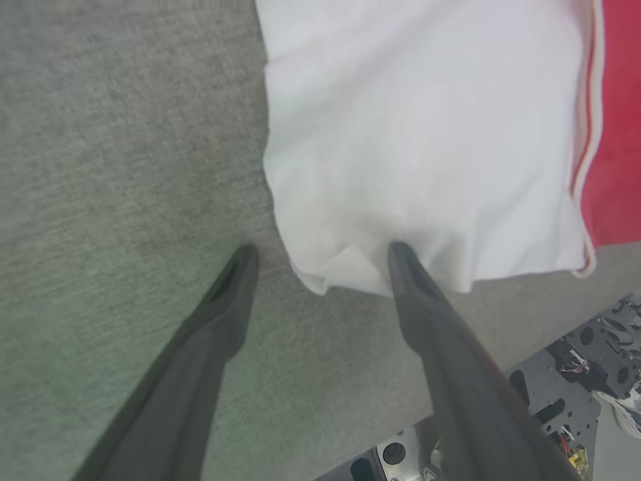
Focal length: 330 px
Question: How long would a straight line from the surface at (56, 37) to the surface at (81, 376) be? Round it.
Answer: About 9cm.

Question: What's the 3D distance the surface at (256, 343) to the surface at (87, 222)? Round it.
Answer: About 6cm.

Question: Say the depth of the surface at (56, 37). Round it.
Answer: About 8cm.

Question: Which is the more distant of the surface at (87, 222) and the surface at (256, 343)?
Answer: The surface at (256, 343).

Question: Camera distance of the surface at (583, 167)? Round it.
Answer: About 11cm.

